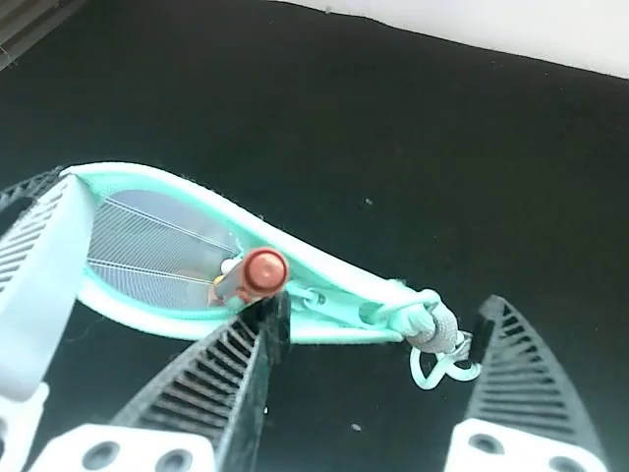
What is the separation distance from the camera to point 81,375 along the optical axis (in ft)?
1.089

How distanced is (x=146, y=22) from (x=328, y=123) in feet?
0.971

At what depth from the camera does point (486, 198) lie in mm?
347

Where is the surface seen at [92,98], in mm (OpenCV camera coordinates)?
(-254, -150, 486)

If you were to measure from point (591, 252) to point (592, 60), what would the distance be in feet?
0.584

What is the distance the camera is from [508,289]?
12.24 inches

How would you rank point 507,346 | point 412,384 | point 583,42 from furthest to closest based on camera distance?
point 583,42
point 412,384
point 507,346

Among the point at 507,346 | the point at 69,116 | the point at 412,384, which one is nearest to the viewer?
the point at 507,346

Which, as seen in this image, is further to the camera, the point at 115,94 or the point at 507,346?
the point at 115,94

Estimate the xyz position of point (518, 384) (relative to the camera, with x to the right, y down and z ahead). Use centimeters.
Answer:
(4.0, 3.1, 9.3)

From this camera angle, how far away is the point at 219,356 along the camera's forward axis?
0.339ft

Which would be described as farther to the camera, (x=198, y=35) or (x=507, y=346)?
(x=198, y=35)

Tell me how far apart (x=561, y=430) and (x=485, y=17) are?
402 mm

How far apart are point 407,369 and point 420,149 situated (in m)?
0.185

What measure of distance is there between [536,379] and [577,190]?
29.1 centimetres

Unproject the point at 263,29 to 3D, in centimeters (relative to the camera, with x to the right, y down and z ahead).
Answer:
(-6.8, -22.9, 49.4)

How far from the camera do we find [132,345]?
33.8cm

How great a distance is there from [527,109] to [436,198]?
11.6cm

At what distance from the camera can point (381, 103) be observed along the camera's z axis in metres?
0.413

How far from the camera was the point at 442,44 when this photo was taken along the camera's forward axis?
1.422 ft

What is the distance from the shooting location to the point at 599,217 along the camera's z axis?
32.4 centimetres

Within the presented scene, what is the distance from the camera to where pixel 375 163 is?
382mm

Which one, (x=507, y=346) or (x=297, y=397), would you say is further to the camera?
(x=297, y=397)
